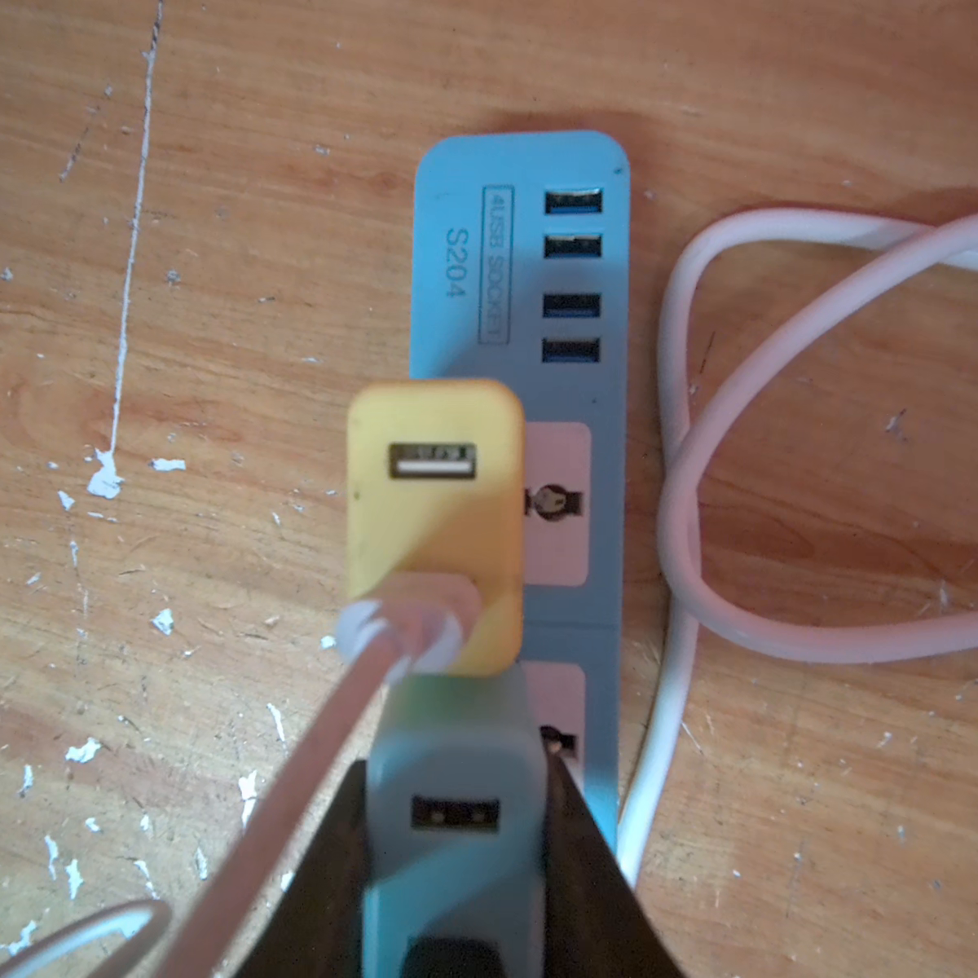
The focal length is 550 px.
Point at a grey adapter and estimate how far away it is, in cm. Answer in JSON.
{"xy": [453, 881], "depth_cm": 7.9}
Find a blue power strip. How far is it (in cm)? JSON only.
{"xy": [525, 160], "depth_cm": 12.6}
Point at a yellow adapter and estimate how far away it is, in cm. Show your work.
Pixel: (434, 526)
Endpoints: (347, 527), (523, 528)
Apparent size = sqrt((523 - 347)^2 + (528 - 527)^2) = 176 px
Real size ≈ 2.8 cm
Depth = focal length * real size / apparent size = 550 * 2.8 / 176 = 8.8 cm
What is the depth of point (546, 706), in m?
0.119
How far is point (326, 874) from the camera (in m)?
0.070
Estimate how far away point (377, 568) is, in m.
0.088
